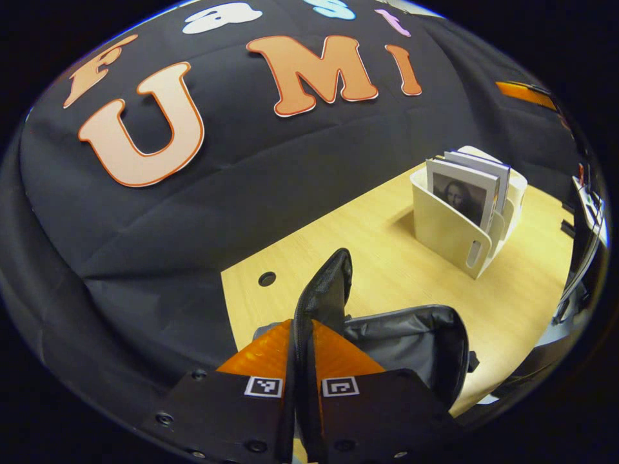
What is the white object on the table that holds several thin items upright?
A file or book holder

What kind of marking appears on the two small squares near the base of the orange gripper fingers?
Black-and-white square marker codes

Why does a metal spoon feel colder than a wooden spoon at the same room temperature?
Metal conducts heat away from the hand more quickly than wood does.

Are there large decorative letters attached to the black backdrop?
Yes, there are.

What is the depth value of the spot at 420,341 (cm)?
About 28.5 cm from the camera.

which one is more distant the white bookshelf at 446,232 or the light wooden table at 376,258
That's the light wooden table.

